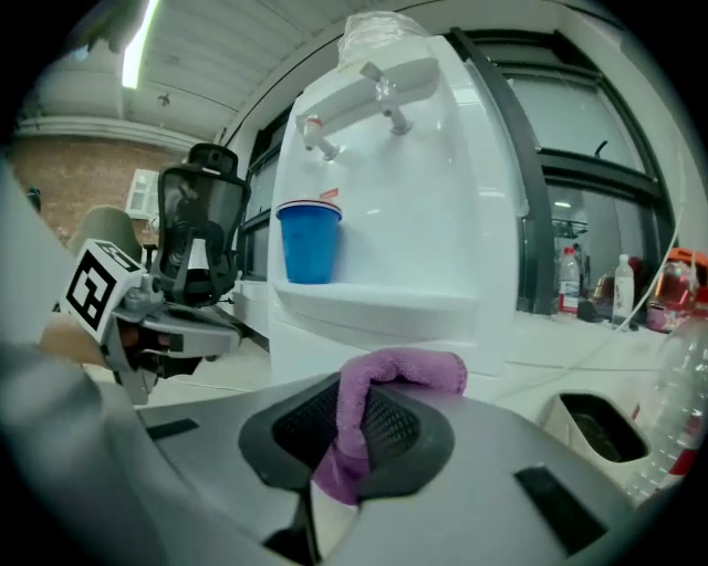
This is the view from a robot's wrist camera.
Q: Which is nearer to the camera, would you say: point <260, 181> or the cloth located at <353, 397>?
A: cloth located at <353, 397>
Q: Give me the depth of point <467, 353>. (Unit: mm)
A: 100
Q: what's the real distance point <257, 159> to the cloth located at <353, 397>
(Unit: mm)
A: 2531
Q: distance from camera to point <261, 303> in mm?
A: 930
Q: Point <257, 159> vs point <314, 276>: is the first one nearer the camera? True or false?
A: False.
